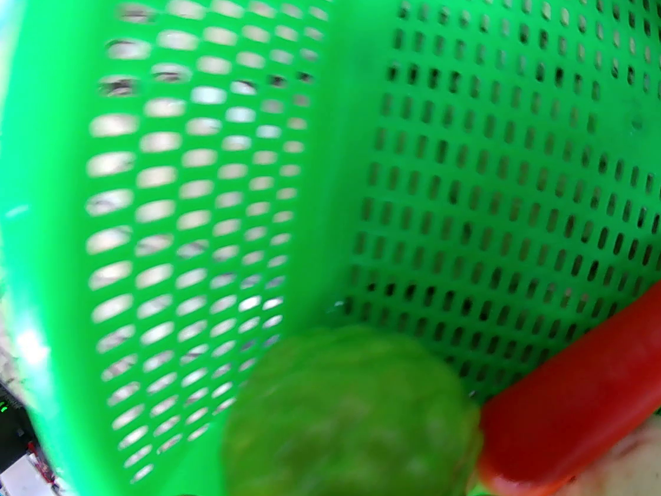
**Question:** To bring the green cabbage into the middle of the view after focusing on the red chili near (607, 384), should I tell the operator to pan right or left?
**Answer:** left

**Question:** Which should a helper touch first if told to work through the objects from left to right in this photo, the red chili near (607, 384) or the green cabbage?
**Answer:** the green cabbage

